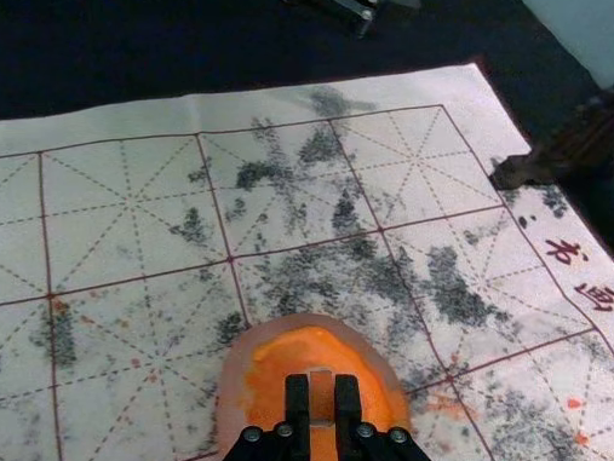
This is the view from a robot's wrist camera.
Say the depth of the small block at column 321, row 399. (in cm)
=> 15.1 cm.
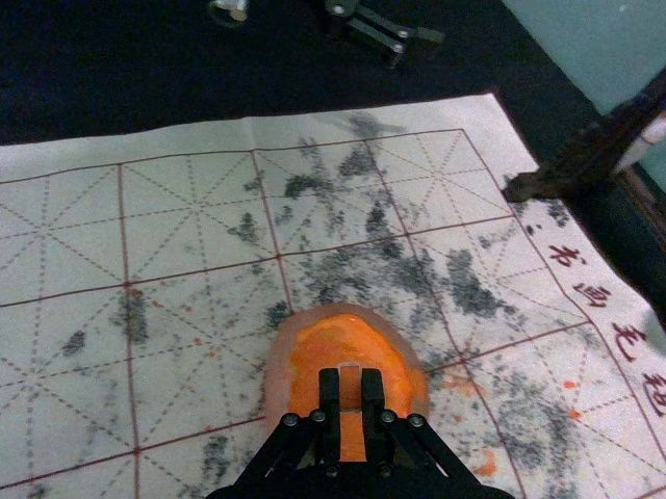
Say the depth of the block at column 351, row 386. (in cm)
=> 15.3 cm.
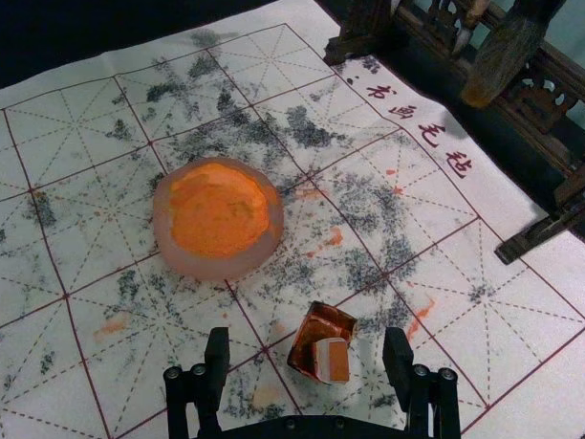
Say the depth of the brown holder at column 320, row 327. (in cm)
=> 20.7 cm.
